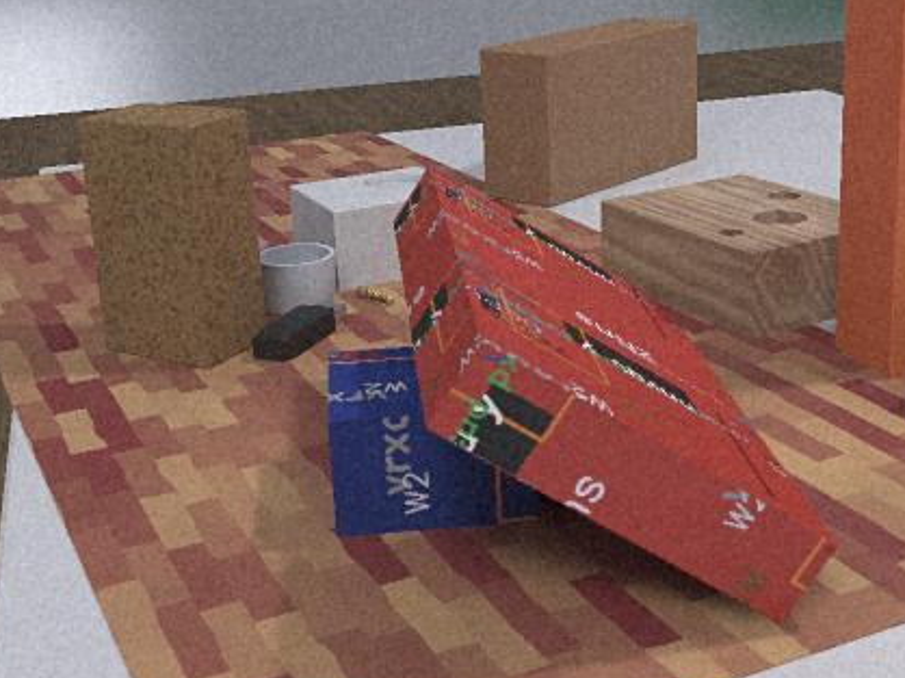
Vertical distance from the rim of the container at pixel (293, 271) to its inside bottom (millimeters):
19
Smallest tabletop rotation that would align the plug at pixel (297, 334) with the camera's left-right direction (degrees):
66
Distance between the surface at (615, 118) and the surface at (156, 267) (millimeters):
299
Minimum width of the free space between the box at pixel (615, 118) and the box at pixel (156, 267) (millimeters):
211
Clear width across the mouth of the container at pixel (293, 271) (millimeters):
28
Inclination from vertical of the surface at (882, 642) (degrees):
88
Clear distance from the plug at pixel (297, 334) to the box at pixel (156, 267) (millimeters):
5
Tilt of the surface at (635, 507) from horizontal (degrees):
90
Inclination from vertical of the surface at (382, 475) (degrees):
0
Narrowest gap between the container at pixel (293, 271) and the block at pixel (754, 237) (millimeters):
109
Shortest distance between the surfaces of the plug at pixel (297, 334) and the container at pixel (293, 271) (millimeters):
7
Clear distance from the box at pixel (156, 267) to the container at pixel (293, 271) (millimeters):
24
